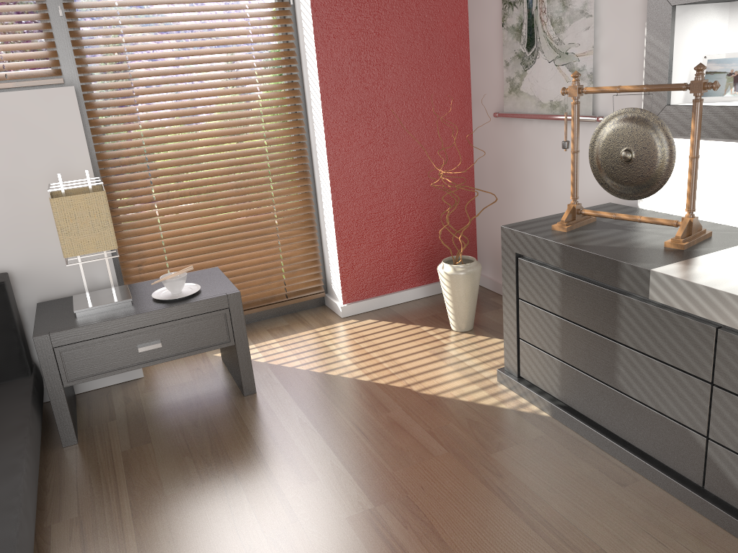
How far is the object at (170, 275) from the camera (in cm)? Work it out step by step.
Opposite edges: (151, 283), (193, 269)
Real size ≈ 16.5 cm
Apparent size = √((193 - 151)² + (283 - 269)²) = 44 px
Focal length ≈ 640 px
Distance = focal length · real size / apparent size = 640 · 16.5 / 44 = 240.0 cm
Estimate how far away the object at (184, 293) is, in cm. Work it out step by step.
Opposite edges: (151, 296), (200, 287)
Real size ≈ 18.8 cm
Apparent size = √((200 - 151)² + (296 - 287)²) = 50 px
Distance = focal length · real size / apparent size = 640 · 18.8 / 50 = 240.6 cm
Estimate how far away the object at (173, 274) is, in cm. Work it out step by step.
Opposite edges: (151, 283), (193, 269)
Real size ≈ 16.6 cm
Apparent size = √((193 - 151)² + (283 - 269)²) = 44 px
Distance = focal length · real size / apparent size = 640 · 16.6 / 44 = 241.5 cm
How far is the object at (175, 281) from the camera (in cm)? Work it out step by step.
Opposite edges: (161, 281), (186, 281)
Real size ≈ 9.3 cm
Apparent size = 186 - 161 = 25 px
Distance = focal length · real size / apparent size = 640 · 9.3 / 25 = 238.1 cm
